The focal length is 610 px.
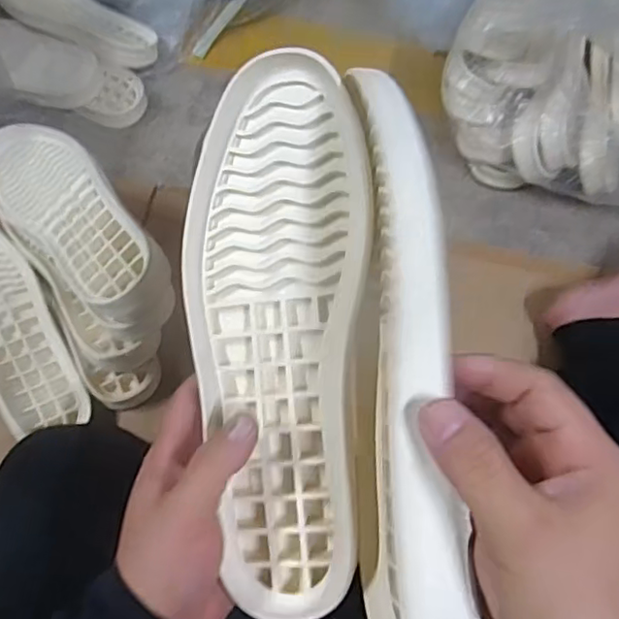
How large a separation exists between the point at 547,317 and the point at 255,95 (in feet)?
1.450

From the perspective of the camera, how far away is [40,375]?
577mm

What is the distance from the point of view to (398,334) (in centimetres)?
25.2

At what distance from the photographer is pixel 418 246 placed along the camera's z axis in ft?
0.833

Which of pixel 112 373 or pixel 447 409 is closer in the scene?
pixel 447 409

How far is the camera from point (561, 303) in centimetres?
64.4

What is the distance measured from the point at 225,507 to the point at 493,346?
0.437 meters

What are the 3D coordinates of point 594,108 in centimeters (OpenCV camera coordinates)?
(32.0, -22.4, 72.1)

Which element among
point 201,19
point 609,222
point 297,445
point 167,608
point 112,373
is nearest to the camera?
point 167,608

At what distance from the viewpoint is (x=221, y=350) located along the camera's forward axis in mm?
326

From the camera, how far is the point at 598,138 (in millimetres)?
698

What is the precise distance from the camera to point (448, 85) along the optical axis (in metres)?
0.710

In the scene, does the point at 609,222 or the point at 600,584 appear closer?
the point at 600,584

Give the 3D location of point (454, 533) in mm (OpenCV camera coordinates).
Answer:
(57, 91, 243)

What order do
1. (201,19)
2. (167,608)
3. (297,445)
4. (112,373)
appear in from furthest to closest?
(201,19), (112,373), (297,445), (167,608)

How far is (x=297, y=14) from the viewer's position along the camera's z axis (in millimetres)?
888

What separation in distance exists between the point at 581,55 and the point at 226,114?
57.1 cm

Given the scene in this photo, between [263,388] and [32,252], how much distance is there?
1.296 feet

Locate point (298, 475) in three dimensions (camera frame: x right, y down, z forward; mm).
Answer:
(-7, 86, 307)

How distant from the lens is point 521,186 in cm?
74.1

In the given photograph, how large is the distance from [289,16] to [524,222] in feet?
1.469

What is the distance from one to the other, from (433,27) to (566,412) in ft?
2.243

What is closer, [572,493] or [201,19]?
[572,493]
